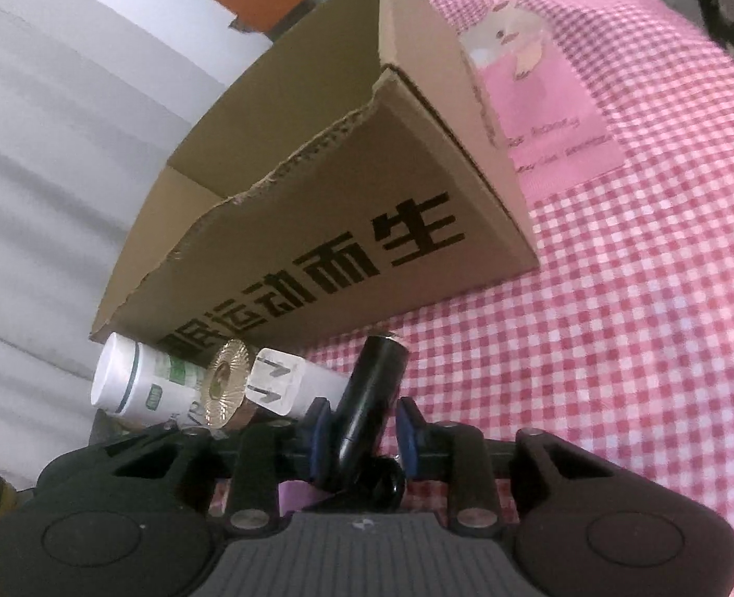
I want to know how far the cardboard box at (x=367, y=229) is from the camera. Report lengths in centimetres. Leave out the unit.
13.8
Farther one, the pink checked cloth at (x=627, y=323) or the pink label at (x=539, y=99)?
pink label
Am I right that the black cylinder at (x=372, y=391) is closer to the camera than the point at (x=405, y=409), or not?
no
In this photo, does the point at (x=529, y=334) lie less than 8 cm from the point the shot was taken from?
no
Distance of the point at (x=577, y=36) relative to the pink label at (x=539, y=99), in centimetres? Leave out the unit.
6.7
